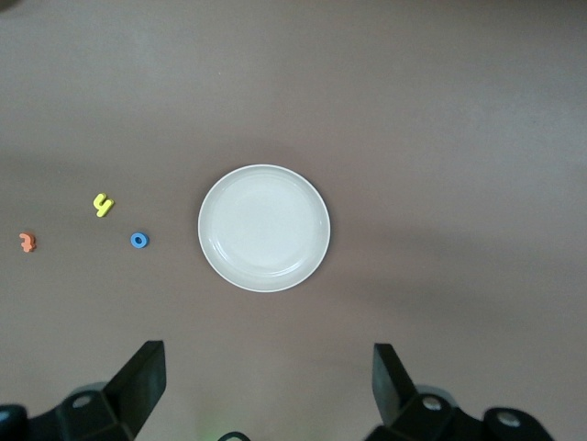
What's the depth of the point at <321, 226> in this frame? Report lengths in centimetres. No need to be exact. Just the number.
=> 54
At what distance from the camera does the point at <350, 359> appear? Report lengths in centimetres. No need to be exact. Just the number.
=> 61
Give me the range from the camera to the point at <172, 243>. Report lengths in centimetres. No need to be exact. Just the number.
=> 57
